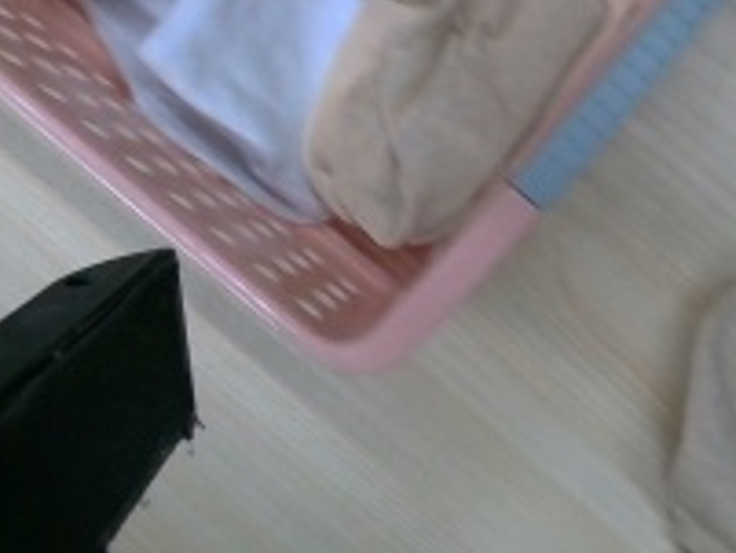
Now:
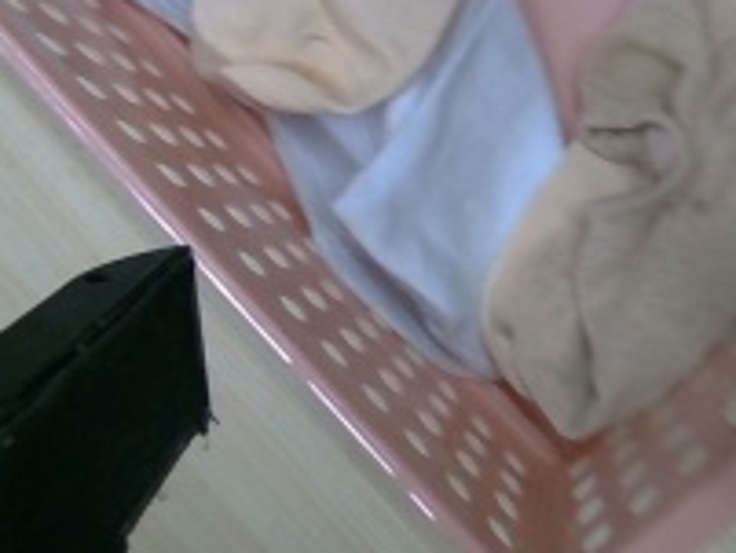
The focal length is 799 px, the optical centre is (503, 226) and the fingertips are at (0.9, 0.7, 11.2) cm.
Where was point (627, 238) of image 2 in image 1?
[420, 60]
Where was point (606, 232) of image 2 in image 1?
[400, 57]
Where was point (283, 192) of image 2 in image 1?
[105, 66]
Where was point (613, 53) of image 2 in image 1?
out of view
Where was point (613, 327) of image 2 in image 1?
[413, 139]
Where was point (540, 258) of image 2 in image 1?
[349, 96]
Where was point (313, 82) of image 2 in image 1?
out of view
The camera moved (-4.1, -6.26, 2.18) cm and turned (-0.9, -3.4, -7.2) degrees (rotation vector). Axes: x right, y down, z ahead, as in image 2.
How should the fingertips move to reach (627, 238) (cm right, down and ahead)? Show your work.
Same point in image 1: (420, 60)
Lens distortion: small
With the camera's turn undone = (420, 60) rotated by (0.9, 3.4, 7.2) degrees = (490, 41)
Shift in y = 41 - 238 = -197 px
Pixels from centre = 41 - 226 = -185 px
Depth = (focal length * move down - pixels from centre * move ahead) / shift = (799 * (-6.26) - (-185) * 2.18) / (-197) = (-5001.74 - (-403.3)) / (-197) = -4598.44 / (-197) = 23.3 cm
Right of the camera = (x - centre x) * depth / focal length = (627 - 503) * 23.3 / 799 = 3.6 cm
Down from the camera = (y - centre y) * depth / focal length = (238 - 226) * 23.3 / 799 = 0.3 cm
Offset = (right, down, depth) - fingertips = (3.6, 0.3, 23.3) - (0.9, 0.7, 11.2) = (2.7, -0.4, 12.1) cm
Between the fingers? no
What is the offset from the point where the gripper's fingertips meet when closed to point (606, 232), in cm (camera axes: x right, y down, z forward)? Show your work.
Same point in image 1: (400, 57)
Lens distortion: small
With the camera's turn undone = (400, 57) rotated by (0.9, 3.4, 7.2) degrees = (470, 36)
Shift in y = 36 - 232 = -196 px
Pixels from centre = 36 - 226 = -190 px
Depth = (focal length * move down - pixels from centre * move ahead) / shift = (799 * (-6.26) - (-190) * 2.18) / (-196) = (-5001.74 - (-414.2)) / (-196) = -4587.54 / (-196) = 23.4 cm
Right of the camera = (x - centre x) * depth / focal length = (606 - 503) * 23.4 / 799 = 3.0 cm
Down from the camera = (y - centre y) * depth / focal length = (232 - 226) * 23.4 / 799 = 0.2 cm
Offset = (right, down, depth) - fingertips = (3.0, 0.2, 23.4) - (0.9, 0.7, 11.2) = (2.1, -0.5, 12.2) cm
Between the fingers? no
